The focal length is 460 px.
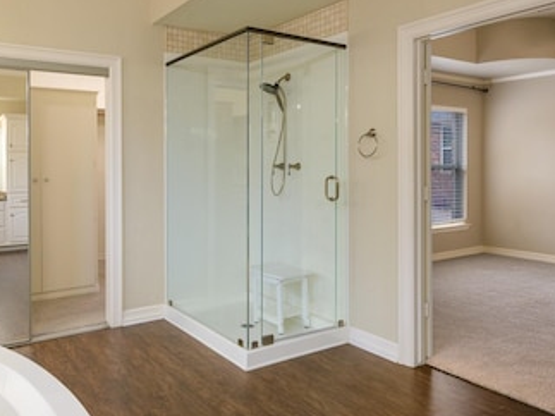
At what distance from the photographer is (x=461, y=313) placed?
4289mm

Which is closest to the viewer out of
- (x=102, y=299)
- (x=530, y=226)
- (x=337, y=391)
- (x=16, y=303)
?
(x=337, y=391)

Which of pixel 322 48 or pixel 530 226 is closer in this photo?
pixel 322 48

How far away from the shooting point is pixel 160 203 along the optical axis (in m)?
3.69

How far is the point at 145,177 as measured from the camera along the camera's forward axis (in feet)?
11.7

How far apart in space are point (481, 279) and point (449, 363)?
8.87 ft

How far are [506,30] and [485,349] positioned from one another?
153 inches

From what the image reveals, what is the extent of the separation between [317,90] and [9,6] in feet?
7.55

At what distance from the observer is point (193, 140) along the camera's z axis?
3689mm

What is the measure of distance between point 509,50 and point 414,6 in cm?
327

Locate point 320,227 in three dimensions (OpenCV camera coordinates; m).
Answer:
(0.30, 0.14, 3.65)

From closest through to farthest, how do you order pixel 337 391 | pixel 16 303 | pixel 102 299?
pixel 337 391 → pixel 16 303 → pixel 102 299

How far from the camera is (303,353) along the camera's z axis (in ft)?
10.7

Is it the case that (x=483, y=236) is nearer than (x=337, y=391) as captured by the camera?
No

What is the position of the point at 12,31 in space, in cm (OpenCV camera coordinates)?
(-183, -122, 284)

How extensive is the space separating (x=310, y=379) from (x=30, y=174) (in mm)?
2570

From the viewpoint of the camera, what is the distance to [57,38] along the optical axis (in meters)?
3.03

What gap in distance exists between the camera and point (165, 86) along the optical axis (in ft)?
11.9

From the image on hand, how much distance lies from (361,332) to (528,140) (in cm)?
471

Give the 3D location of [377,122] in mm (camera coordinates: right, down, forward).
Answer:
(641, -584, 3172)

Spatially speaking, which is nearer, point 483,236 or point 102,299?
point 102,299

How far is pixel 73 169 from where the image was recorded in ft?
12.8

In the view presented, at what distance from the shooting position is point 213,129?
3.58 meters
